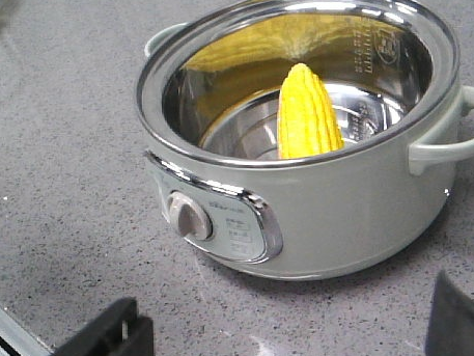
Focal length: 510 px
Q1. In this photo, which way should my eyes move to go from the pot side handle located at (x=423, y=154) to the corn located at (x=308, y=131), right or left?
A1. Left

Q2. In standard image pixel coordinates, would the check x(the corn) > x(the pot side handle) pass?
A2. No

